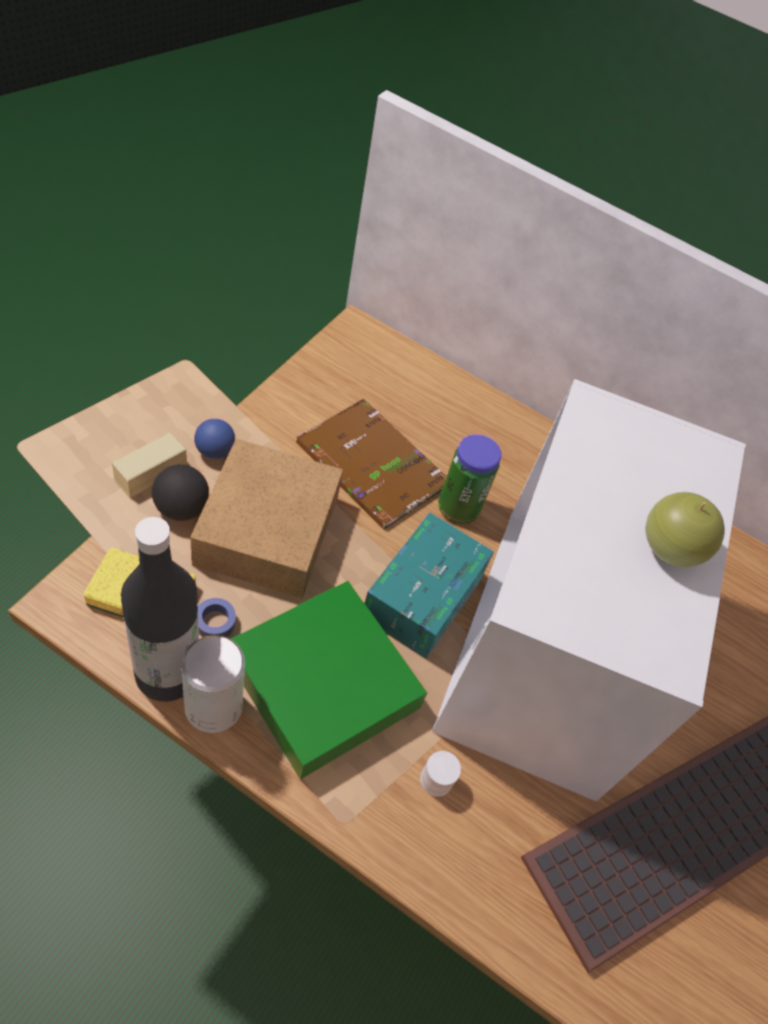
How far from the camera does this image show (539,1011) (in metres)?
0.92

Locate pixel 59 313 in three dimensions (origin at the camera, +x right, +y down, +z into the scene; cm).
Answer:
(-95.7, -58.5, 262.4)

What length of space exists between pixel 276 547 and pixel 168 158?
2482 millimetres

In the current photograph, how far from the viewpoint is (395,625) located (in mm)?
1098

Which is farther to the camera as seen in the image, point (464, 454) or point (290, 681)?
point (464, 454)

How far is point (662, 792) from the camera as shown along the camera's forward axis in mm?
1042

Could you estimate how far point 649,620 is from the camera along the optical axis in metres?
0.86

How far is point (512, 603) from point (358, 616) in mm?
281

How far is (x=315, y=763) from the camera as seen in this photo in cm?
98.6

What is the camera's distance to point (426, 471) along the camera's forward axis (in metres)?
1.27

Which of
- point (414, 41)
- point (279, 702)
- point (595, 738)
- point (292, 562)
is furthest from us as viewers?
point (414, 41)

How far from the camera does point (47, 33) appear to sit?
3142 millimetres

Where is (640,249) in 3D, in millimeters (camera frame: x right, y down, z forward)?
(322, -330, 1118)

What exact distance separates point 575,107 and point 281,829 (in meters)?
3.19

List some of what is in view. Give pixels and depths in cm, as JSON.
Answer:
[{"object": "can", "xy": [213, 683], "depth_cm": 92.4}, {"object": "box", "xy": [427, 584], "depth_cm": 109.8}]

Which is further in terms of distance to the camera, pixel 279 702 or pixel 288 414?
pixel 288 414

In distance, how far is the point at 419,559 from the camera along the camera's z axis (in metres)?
1.12

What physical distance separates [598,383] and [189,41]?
301.9cm
